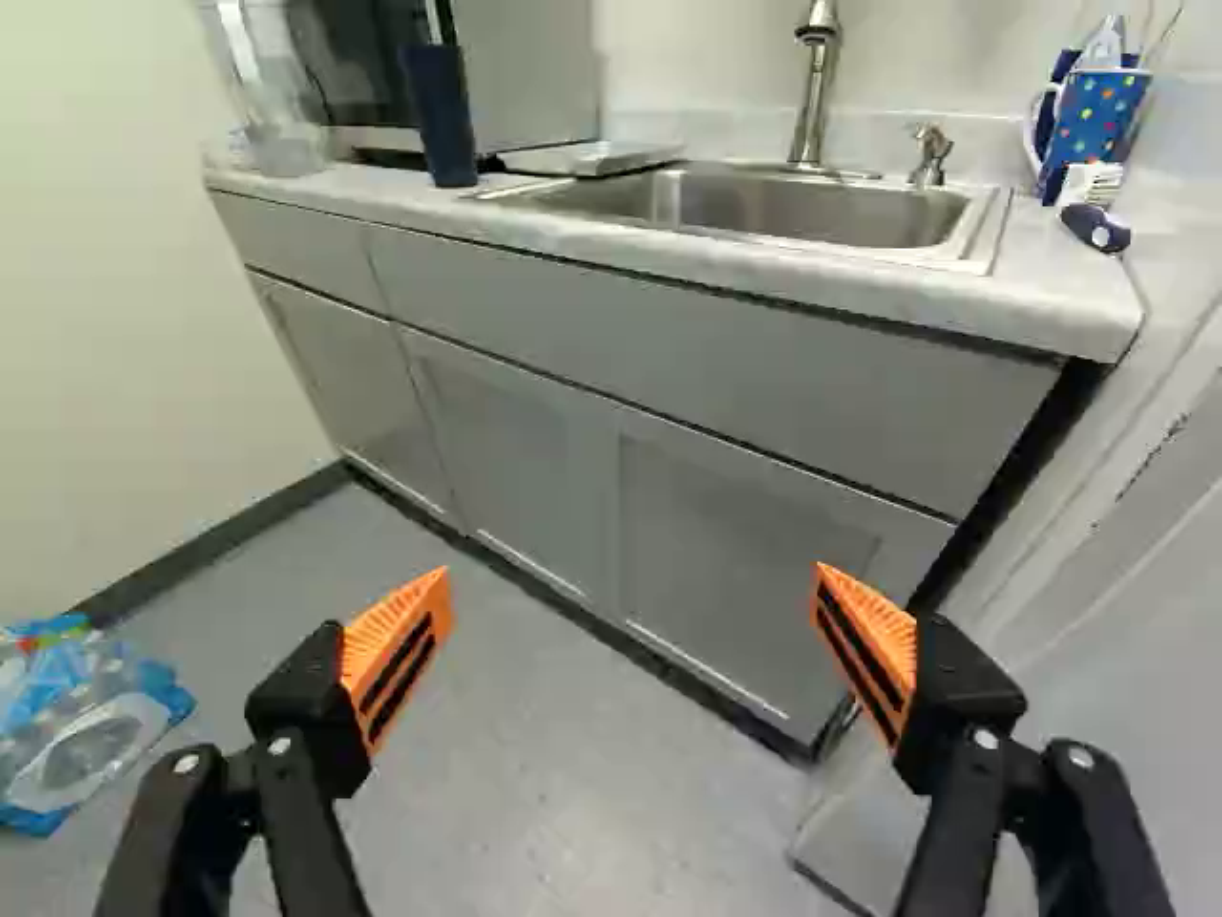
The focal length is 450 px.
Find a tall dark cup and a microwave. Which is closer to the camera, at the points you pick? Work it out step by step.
Tall dark cup: at (436, 115), depth ≈ 61.0 cm
Microwave: at (508, 85), depth ≈ 75.9 cm
Comparison: 61.0 < 75.9
Closer to the camera: tall dark cup
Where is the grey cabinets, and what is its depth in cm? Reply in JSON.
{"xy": [508, 430], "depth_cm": 76.7}
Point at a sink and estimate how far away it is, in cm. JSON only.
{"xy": [766, 201], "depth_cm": 76.3}
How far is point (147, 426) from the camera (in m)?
0.989
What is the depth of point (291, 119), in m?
0.760
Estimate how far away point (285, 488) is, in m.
1.273
